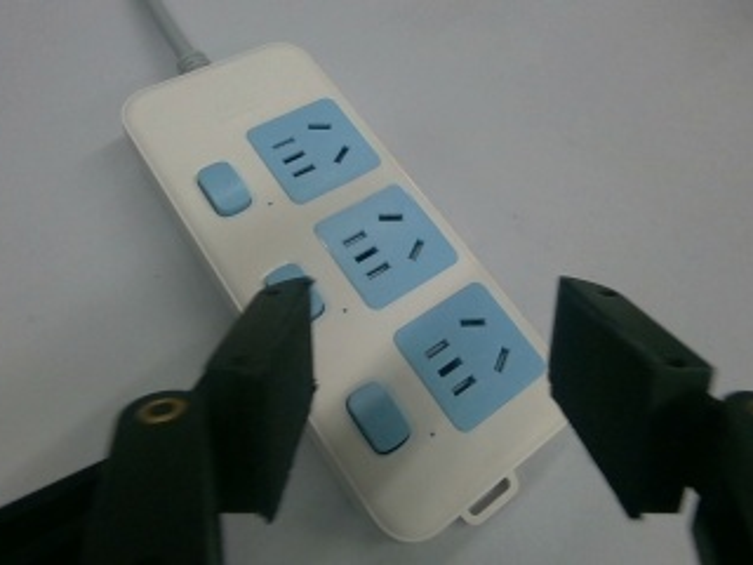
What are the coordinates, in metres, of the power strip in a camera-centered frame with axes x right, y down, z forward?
(-0.031, -0.028, 0.164)

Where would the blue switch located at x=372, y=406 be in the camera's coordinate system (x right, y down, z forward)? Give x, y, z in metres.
(-0.004, 0.034, 0.140)

